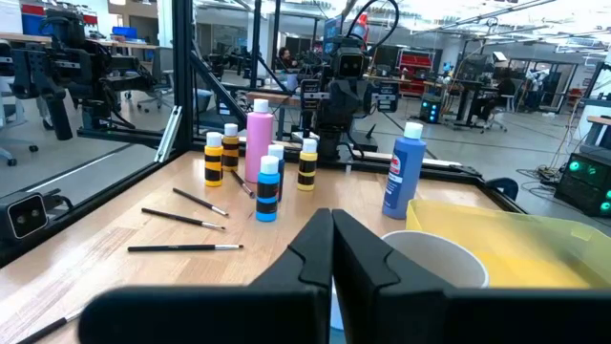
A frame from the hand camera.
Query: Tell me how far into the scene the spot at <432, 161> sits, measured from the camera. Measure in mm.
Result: Its depth is about 902mm.
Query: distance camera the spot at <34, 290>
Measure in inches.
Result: It's roughly 12.2in from the lens.
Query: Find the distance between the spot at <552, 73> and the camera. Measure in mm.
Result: It's roughly 4902mm from the lens.
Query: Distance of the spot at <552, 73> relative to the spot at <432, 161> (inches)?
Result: The distance is about 219.7in.
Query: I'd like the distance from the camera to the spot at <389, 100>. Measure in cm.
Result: Its depth is about 58.4cm.
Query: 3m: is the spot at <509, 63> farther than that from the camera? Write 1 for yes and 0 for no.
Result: 1
